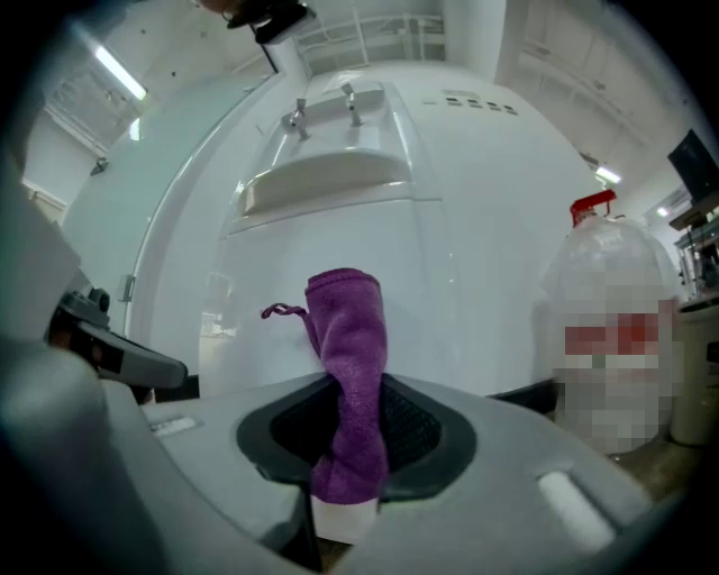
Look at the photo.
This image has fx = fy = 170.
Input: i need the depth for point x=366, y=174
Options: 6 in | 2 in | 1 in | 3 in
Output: 6 in
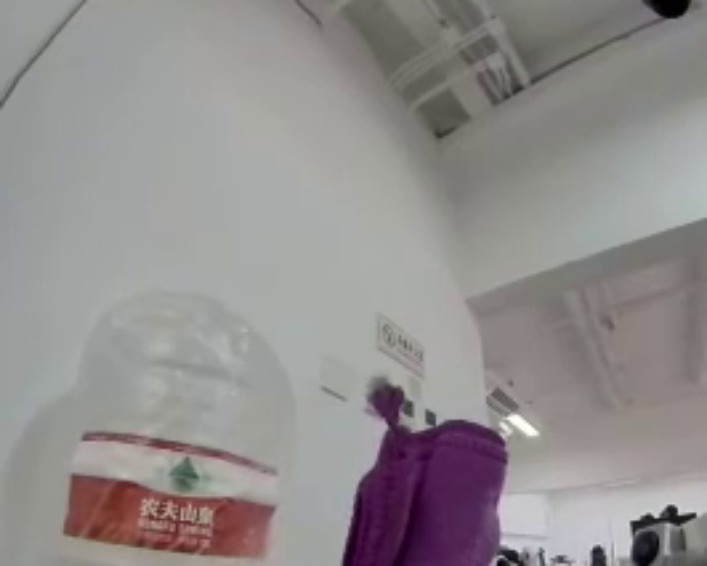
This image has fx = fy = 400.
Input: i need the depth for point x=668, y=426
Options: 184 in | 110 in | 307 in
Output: 184 in
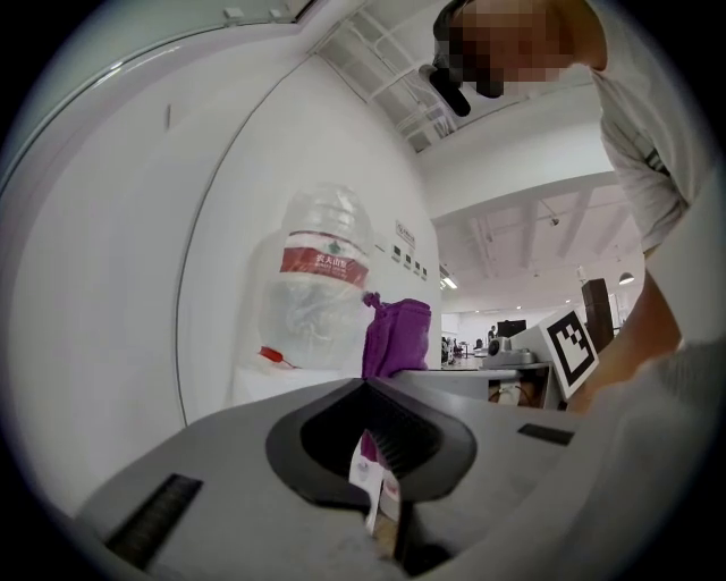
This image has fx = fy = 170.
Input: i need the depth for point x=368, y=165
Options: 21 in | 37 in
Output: 37 in
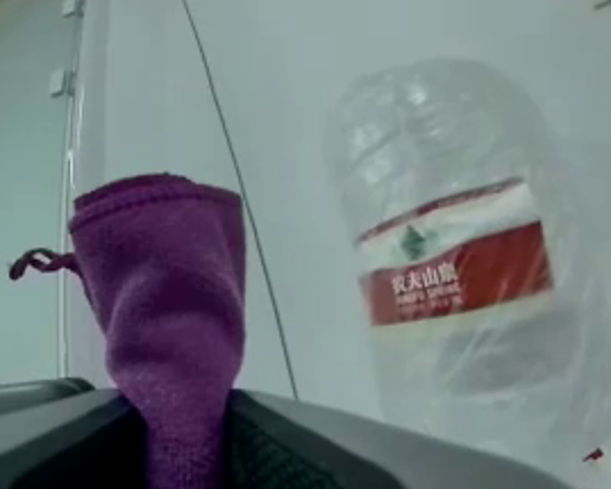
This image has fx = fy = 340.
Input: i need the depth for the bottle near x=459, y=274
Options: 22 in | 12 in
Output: 12 in
